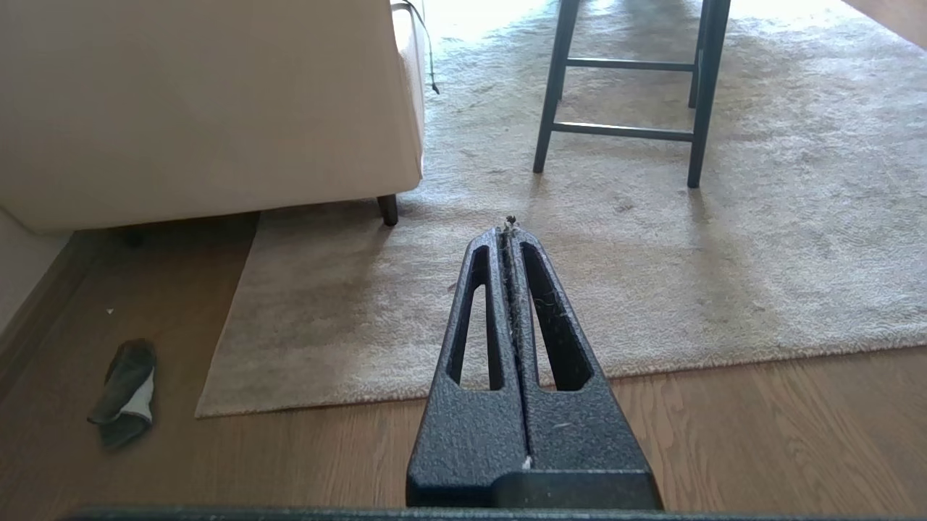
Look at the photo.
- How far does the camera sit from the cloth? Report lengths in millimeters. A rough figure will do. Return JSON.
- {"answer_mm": 846}
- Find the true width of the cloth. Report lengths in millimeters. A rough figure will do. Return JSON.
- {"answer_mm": 98}
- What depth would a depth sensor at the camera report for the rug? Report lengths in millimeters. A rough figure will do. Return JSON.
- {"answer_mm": 921}
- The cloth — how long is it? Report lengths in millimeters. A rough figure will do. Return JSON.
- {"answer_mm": 208}
